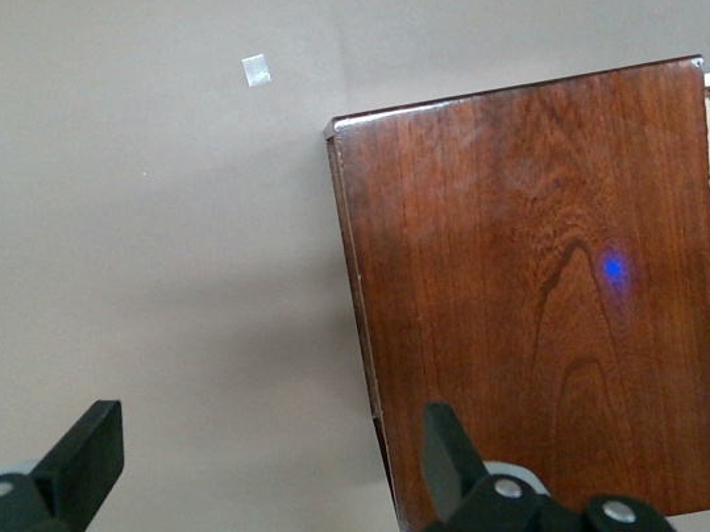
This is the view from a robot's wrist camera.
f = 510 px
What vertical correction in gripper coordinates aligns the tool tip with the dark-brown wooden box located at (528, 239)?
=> up 0.033 m
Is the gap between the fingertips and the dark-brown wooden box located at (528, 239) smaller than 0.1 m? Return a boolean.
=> false
